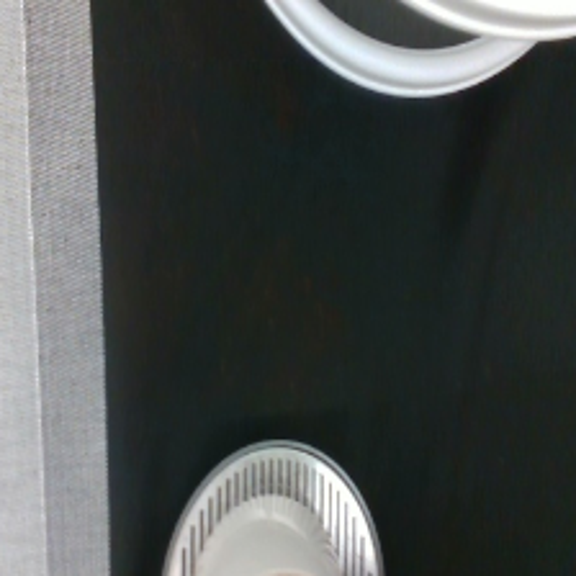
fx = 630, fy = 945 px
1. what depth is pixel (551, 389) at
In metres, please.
0.466 metres
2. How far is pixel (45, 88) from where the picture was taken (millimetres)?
410 millimetres
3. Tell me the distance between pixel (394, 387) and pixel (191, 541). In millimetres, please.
156 millimetres
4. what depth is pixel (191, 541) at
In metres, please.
0.415 metres
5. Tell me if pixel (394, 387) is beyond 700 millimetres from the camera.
no
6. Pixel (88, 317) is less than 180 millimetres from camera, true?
no
